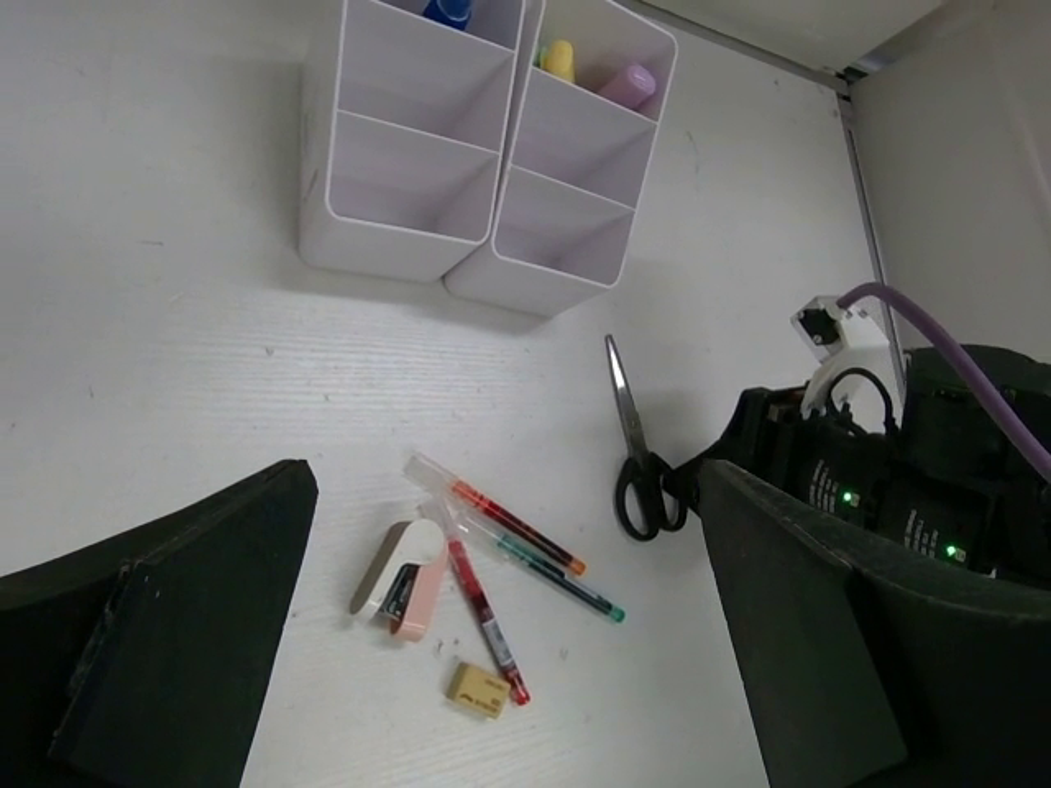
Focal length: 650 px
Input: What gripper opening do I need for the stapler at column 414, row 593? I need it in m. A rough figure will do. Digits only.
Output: 0.04
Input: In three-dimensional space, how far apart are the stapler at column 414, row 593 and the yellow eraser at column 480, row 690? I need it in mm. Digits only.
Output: 76
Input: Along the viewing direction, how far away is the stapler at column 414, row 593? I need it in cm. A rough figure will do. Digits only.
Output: 36
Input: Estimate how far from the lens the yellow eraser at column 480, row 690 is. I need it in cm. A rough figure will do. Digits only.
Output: 38
